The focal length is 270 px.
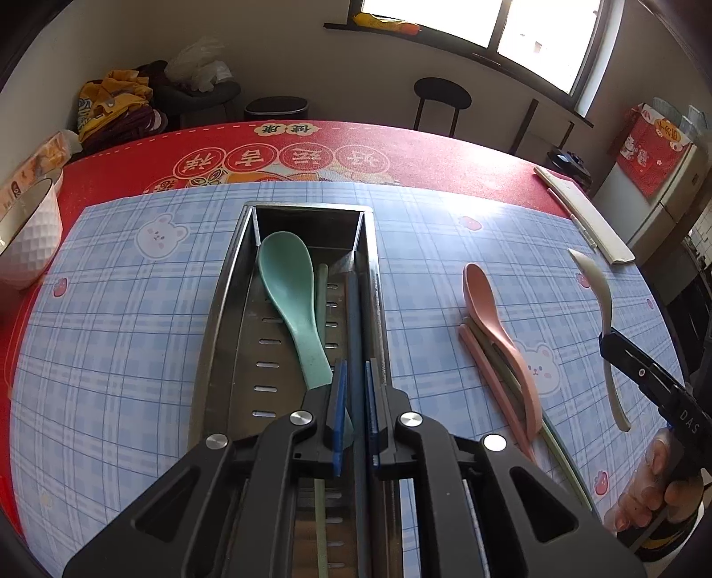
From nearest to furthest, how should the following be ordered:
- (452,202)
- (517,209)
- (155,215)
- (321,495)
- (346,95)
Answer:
(321,495) → (155,215) → (452,202) → (517,209) → (346,95)

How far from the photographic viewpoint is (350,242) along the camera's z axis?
0.720 feet

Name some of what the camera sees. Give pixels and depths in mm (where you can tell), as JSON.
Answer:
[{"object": "green chopstick", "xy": [321, 293], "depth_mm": 193}, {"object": "pink spoon", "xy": [494, 329], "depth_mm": 187}, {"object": "teal spoon", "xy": [289, 302], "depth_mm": 169}, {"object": "stool", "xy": [442, 90], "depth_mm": 835}, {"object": "white bowl", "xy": [31, 240]}, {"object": "steel utensil tray", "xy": [222, 302], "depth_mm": 139}]

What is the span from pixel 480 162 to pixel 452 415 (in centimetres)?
41.3

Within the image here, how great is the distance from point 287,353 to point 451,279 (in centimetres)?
14.8

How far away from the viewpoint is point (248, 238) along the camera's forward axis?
182mm

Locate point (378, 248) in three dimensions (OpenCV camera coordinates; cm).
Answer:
(2.2, -4.1, 23.5)

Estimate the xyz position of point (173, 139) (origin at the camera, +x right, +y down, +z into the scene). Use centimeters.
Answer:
(-30.0, -26.0, 32.6)

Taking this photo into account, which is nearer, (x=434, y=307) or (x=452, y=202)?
(x=434, y=307)

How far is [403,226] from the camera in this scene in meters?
0.257

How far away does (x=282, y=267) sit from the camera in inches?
7.18

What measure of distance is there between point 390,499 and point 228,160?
37.2 centimetres

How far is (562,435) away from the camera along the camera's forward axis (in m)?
0.154

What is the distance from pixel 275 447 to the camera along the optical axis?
6.4 cm

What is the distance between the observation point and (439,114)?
0.962m

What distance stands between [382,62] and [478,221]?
96.8 centimetres

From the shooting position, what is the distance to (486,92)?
88.9 cm

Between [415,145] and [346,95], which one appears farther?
[346,95]
